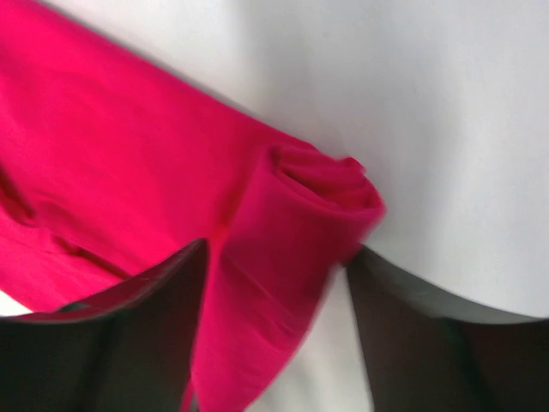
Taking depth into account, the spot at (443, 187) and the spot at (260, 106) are 8.1 cm apart.
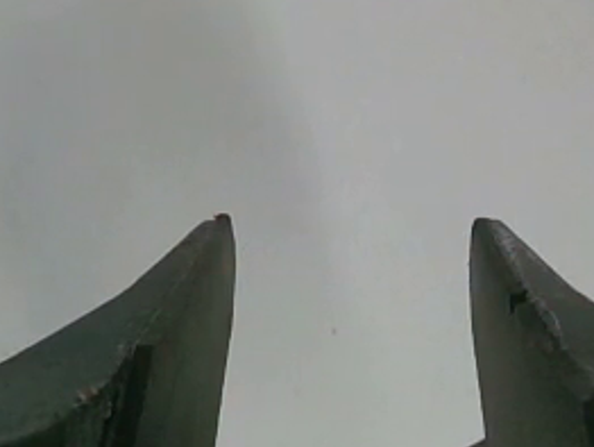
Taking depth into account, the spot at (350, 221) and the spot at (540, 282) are 18.9 cm apart.
